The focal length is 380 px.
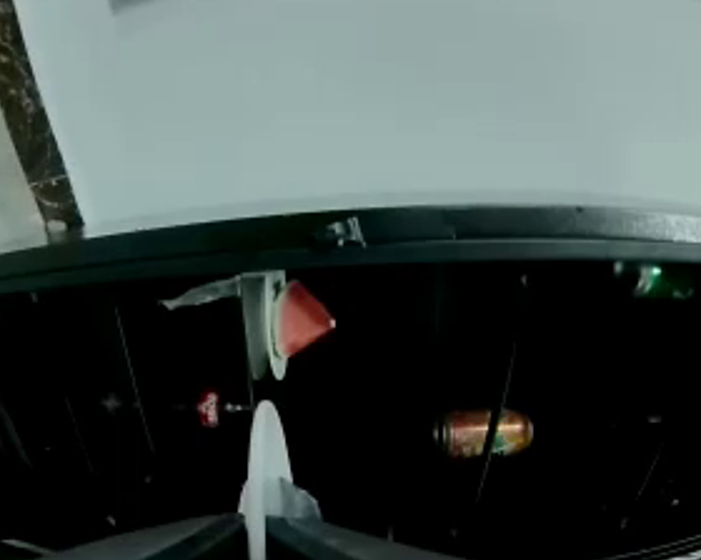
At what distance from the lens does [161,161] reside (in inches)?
20.40

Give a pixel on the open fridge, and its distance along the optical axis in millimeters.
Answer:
[587, 378], 493 millimeters

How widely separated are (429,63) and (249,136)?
10.33 inches

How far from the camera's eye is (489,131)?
53.7 cm

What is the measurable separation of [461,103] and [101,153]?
53.3cm

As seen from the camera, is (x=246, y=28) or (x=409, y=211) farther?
(x=246, y=28)

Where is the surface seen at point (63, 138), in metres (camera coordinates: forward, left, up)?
(0.483, 0.437, 0.249)

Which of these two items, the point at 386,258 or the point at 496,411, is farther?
the point at 496,411

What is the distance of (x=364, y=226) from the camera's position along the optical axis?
22.6cm

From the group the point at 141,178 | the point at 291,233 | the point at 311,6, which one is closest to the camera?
the point at 291,233

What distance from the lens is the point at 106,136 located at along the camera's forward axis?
49.2cm

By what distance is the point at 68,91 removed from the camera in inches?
17.84

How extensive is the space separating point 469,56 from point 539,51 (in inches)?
4.08

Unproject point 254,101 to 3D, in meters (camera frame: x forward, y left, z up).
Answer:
(0.499, 0.122, 0.252)

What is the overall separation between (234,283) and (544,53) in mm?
534

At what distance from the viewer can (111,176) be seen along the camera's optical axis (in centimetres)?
51.8

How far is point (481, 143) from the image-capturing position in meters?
0.543

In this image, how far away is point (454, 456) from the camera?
44.7 centimetres
